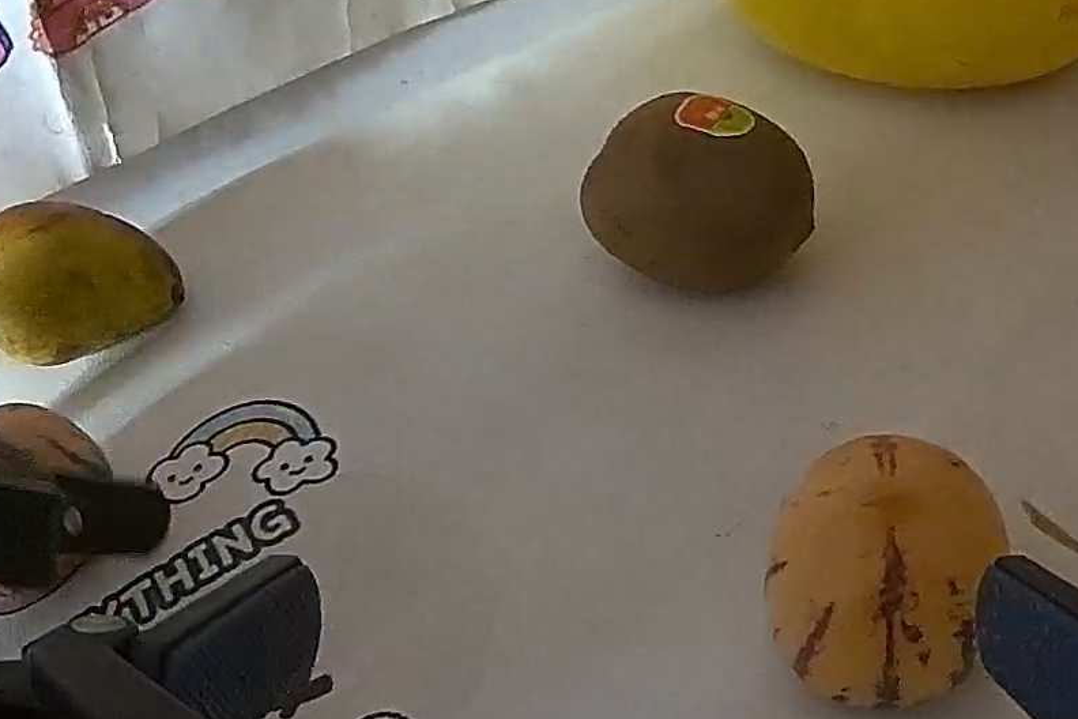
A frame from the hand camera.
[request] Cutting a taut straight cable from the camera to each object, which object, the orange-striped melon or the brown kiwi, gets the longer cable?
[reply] the brown kiwi
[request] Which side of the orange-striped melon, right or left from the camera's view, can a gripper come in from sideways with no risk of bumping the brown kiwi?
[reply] right
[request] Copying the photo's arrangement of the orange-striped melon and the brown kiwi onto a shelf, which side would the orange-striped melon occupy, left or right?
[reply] right
